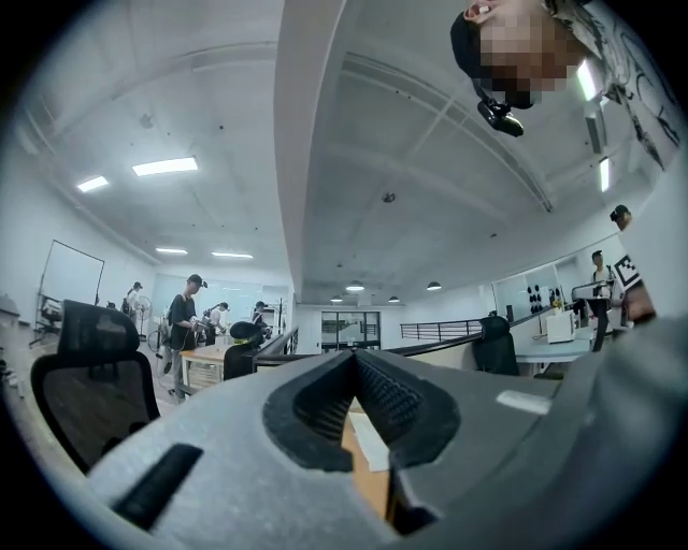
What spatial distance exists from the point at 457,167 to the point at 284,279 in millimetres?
5317

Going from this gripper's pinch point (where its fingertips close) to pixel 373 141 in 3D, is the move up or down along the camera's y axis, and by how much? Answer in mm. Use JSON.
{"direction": "up", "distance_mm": 1925}

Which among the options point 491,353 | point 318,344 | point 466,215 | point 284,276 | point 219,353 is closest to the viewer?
point 491,353

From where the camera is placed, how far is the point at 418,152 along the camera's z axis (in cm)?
204.7

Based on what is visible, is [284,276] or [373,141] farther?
[284,276]

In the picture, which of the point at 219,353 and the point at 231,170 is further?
the point at 231,170

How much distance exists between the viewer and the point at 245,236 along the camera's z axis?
14.060 feet

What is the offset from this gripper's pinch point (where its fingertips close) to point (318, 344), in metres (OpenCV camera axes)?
(-1.326, 3.063, 6.420)

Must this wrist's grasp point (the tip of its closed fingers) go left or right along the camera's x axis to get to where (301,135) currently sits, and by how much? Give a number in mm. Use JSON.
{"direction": "left", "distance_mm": 277}

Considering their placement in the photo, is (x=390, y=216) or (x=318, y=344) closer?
(x=390, y=216)

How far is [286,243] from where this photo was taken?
77.31 inches

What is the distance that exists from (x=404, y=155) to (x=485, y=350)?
268.2 centimetres

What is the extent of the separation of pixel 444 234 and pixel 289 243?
4.269 metres

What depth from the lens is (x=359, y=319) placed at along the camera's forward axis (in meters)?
7.102

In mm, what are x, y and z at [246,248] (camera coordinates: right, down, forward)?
(-3415, -768, 4834)

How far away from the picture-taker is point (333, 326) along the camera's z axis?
22.471 feet

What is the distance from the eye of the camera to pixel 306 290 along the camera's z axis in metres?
7.008

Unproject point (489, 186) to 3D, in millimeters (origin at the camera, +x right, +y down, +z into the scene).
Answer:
(2836, -1735, 2443)

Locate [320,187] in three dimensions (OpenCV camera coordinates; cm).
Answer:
(-53.0, -156.4, 277.8)

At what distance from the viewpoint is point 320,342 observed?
6562 millimetres

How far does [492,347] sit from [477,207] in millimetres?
3615

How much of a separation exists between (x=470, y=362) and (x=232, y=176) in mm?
4158

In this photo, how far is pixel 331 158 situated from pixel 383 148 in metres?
0.800

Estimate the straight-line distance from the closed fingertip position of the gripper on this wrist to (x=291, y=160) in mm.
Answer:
1153

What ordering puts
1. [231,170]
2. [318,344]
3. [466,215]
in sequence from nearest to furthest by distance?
[231,170]
[466,215]
[318,344]

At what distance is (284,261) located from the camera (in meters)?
5.181

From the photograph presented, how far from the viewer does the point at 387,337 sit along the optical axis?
6.974 meters
